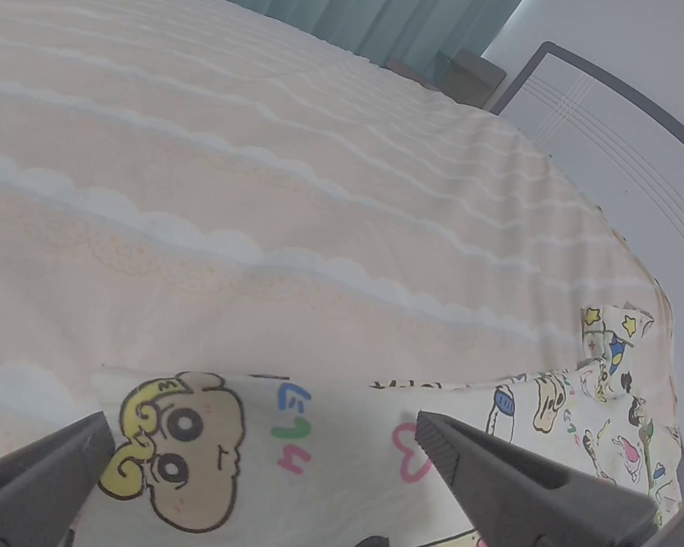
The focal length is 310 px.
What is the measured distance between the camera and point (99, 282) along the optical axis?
0.263ft

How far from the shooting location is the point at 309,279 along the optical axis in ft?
0.45

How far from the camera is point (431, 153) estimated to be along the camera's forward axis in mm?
404

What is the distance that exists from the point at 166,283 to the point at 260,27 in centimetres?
66.2

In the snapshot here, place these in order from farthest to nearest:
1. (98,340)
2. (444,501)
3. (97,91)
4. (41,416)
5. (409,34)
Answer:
(409,34), (97,91), (444,501), (98,340), (41,416)

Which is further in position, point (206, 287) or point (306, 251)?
point (306, 251)

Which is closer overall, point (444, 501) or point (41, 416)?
point (41, 416)

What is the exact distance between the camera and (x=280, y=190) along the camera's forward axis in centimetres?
16.7

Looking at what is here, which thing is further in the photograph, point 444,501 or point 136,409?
point 444,501

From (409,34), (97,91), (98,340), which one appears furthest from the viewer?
(409,34)

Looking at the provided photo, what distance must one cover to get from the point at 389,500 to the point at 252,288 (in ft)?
0.30

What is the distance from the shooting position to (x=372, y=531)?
8.0 cm

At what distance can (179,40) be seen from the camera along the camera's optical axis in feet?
0.84

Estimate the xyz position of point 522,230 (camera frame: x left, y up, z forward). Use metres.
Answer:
(-0.232, 0.052, 0.375)

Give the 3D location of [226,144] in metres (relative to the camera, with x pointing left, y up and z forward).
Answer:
(0.068, 0.079, 0.168)

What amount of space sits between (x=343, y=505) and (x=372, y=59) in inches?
60.29

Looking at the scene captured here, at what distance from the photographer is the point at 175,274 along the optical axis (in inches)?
3.91

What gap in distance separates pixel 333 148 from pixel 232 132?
9.1 centimetres

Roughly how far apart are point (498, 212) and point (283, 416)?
37.9cm

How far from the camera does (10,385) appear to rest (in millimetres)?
48

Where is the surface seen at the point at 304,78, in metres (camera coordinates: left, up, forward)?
(0.038, 0.248, 0.351)

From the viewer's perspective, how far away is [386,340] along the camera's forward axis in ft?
0.46

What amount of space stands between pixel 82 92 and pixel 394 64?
4.659ft
